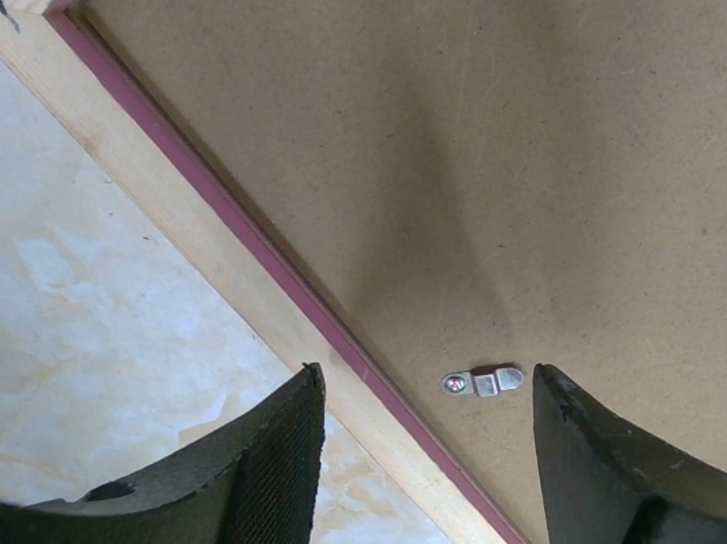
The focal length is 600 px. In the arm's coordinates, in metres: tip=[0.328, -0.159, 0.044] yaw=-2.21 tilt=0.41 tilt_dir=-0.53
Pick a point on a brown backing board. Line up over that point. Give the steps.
Brown backing board: pixel (641, 180)
Spot straight below the gripper: (433, 339)
Error right in the picture ~ 0.050 m
Error up in the picture ~ 0.047 m
Picture right, in the arm's axes = (cos(yaw), sin(yaw)) = (cos(-2.21), sin(-2.21)) = (-0.597, -0.803)
Picture up, in the arm's axes = (-sin(yaw), cos(yaw)) = (0.803, -0.597)
Move = error right * picture right + error up * picture up = 0.050 * (-0.597, -0.803) + 0.047 * (0.803, -0.597) = (0.008, -0.068) m
Target = tip + move = (0.328, -0.159) + (0.008, -0.068) = (0.336, -0.227) m
Distance to move = sqrt(0.008**2 + (-0.068)**2) = 0.068 m
Already lined up (within 0.02 m)? 0.068 >= 0.02, so no
